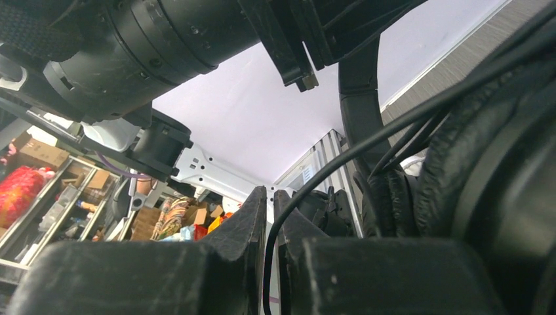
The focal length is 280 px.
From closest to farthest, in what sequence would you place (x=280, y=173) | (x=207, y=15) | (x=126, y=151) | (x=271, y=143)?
(x=207, y=15) < (x=126, y=151) < (x=271, y=143) < (x=280, y=173)

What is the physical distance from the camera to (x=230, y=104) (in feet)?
2.348

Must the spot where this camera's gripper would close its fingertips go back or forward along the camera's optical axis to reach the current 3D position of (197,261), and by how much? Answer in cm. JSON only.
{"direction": "back", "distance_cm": 11.2}

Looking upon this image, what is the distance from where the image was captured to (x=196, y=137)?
2.566 feet

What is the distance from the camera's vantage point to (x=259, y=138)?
0.790 meters

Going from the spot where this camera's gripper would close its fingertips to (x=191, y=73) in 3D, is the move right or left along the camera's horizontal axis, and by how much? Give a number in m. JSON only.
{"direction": "left", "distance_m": 0.040}

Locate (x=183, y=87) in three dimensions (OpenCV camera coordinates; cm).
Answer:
(-22.0, -17.7, 68.1)

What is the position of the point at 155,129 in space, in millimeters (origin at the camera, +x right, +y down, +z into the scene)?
(-178, -47, 421)

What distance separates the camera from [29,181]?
121.38 inches

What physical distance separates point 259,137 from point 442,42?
486 mm

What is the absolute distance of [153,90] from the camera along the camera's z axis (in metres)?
0.153

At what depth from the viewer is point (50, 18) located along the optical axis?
12.4cm

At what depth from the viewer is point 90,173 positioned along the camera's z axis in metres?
3.518

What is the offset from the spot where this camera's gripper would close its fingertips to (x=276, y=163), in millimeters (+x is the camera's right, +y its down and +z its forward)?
(9, -10, 704)

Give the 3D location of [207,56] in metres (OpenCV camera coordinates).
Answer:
(-0.033, -0.052, 0.139)

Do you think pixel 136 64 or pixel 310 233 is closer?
pixel 310 233

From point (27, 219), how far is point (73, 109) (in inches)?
147.82

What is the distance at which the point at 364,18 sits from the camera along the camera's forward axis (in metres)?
0.142

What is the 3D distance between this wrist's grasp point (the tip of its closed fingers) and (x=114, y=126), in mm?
317

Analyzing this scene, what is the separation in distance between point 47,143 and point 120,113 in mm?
4214

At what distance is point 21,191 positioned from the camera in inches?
118.02

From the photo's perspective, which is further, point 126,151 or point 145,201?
point 145,201

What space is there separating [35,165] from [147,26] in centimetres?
417.0

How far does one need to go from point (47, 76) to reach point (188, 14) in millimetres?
86

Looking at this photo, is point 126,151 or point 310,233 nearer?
point 310,233

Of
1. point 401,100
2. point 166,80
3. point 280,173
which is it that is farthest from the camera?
point 280,173

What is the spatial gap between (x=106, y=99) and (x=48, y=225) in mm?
3783
